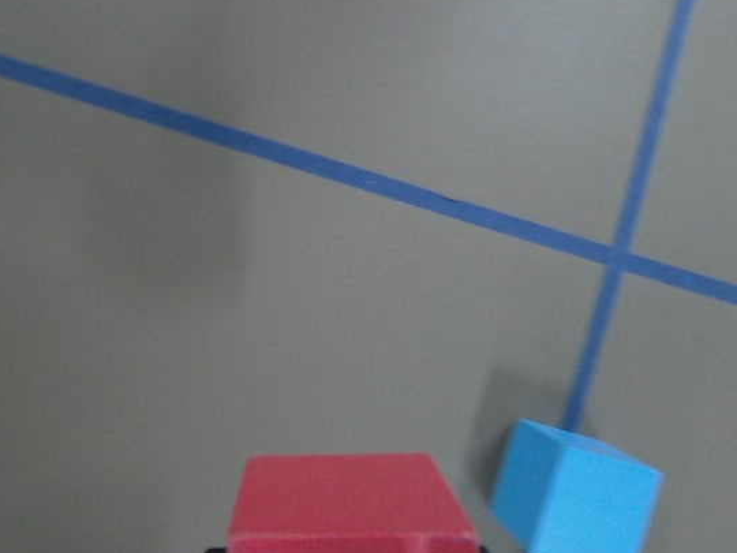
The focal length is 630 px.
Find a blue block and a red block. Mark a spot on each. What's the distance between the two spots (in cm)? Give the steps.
Blue block: at (575, 499), depth ≈ 27.2 cm
Red block: at (305, 505), depth ≈ 13.9 cm
Difference across the image ≈ 12.9 cm
Depth difference = 27.2 − 13.9 = 13.3 cm
Distance = √(difference across the image² + depth difference²) = √(12.9² + 13.3²) = 18.5 cm
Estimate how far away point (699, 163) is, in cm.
33.4
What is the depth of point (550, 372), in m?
0.325
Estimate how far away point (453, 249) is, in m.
0.320
